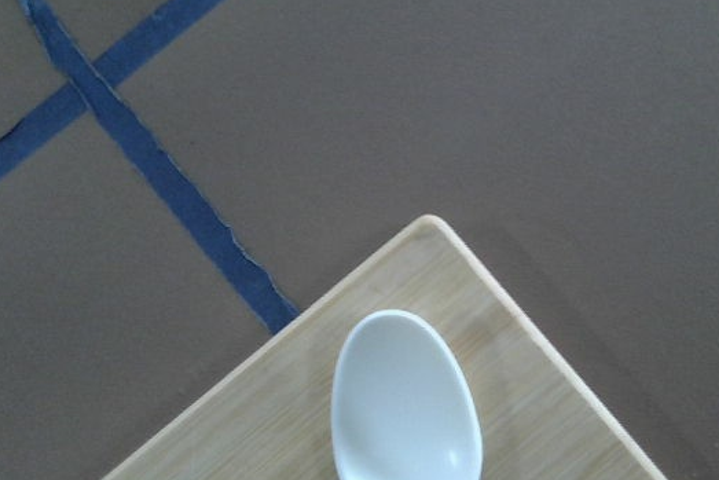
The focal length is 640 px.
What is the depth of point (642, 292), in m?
0.172
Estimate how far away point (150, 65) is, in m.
0.180
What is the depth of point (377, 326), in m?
0.149
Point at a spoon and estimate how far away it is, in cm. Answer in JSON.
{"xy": [407, 446], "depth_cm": 15.0}
